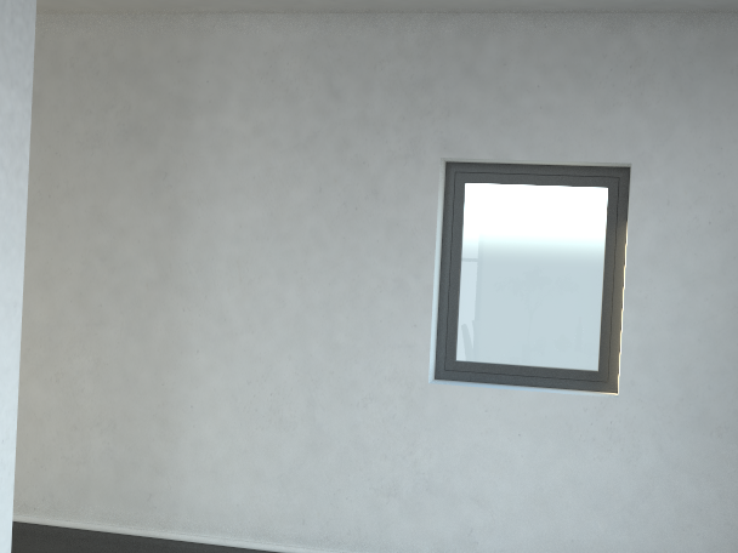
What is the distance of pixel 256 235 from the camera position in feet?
17.8

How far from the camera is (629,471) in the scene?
5062 millimetres

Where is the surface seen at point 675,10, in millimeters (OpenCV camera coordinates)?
(1402, -1220, 4960)

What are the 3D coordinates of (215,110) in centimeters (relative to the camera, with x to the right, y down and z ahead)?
(-78, -85, 547)

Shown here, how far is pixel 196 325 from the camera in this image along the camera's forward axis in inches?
217

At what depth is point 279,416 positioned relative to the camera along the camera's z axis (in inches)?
213

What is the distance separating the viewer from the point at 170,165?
552 centimetres

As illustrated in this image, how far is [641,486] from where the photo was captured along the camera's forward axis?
5.05 meters

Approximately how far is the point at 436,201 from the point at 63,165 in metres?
1.99

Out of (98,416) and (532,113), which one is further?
(98,416)

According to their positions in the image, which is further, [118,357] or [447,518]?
[118,357]

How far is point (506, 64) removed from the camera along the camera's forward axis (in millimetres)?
5169

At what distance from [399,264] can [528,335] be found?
2.41ft

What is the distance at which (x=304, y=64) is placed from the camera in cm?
538

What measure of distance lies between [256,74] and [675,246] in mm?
2212

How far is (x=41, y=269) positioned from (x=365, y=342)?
180cm

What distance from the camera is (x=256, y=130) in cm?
543

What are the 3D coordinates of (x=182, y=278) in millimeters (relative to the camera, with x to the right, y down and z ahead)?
(-959, 9, 5515)

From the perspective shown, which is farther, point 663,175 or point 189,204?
point 189,204

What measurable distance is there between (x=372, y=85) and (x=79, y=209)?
5.51 feet

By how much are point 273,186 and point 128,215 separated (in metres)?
0.80
